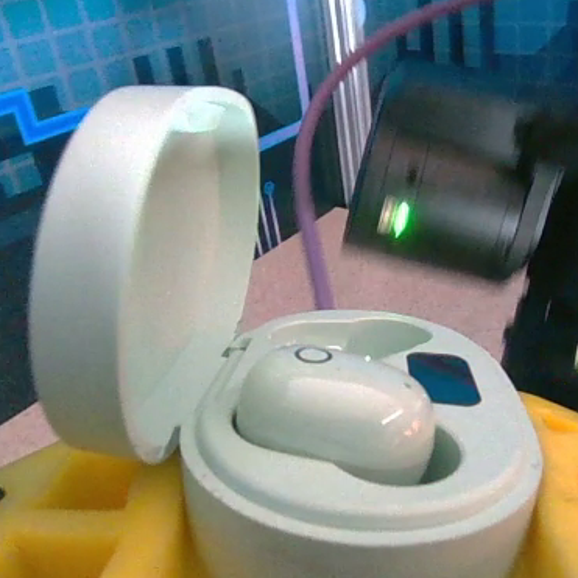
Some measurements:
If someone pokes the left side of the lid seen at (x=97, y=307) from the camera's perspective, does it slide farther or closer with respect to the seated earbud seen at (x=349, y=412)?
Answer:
closer
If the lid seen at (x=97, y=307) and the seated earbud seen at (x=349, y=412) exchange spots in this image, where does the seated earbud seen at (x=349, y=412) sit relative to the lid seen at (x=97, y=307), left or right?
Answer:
left
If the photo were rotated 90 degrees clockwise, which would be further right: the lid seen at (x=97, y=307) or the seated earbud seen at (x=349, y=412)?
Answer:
the lid
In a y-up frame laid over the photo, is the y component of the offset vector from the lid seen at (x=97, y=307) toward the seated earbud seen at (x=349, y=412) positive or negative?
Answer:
negative
